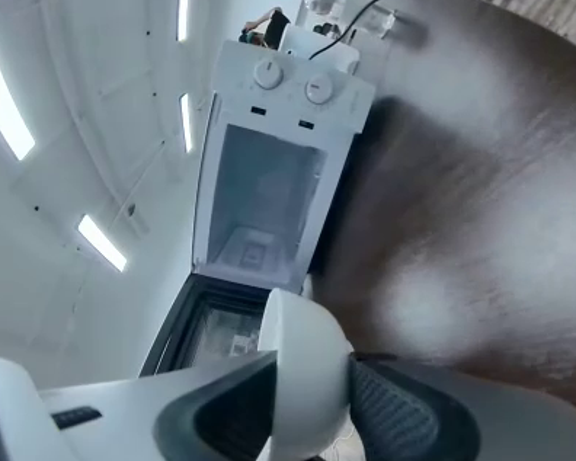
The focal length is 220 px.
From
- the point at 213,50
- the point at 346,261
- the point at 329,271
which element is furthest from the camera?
the point at 213,50

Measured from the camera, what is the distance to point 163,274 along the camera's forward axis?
11.917ft

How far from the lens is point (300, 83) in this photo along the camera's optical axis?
281 mm

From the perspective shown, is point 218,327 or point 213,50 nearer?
point 218,327

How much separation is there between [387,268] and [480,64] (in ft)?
0.61

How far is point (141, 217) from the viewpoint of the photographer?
380.6 cm

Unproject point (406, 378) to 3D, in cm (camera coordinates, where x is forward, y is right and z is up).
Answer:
(6.1, 4.1, -5.2)

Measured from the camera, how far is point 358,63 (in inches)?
20.48

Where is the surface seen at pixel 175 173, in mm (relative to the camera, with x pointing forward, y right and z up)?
(4624, -2488, 1254)

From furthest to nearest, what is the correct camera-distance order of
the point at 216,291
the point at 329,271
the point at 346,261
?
the point at 216,291, the point at 329,271, the point at 346,261

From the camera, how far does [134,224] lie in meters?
3.65

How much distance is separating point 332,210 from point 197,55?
4850mm

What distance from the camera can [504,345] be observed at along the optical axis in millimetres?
64

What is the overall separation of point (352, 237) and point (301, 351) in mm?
215

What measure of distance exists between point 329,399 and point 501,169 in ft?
0.49

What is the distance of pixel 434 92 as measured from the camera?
163 mm

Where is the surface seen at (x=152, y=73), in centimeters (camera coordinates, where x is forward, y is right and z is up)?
(286.1, -218.5, 246.0)

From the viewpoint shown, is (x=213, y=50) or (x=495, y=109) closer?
(x=495, y=109)

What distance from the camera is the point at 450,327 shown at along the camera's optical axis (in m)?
0.10

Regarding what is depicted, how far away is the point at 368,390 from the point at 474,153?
15.1 cm

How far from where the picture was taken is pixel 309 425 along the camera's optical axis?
75 millimetres

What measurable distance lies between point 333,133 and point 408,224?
22.5 centimetres

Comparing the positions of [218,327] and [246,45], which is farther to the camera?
[218,327]
